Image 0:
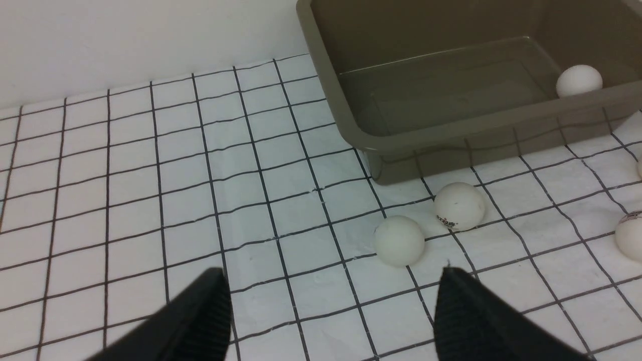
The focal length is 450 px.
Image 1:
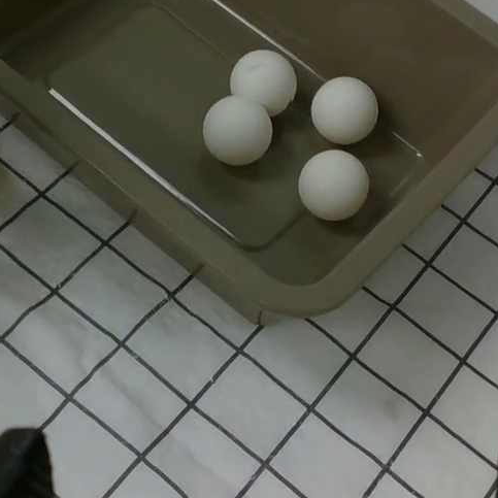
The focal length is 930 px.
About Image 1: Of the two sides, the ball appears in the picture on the right.
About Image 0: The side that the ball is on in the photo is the right.
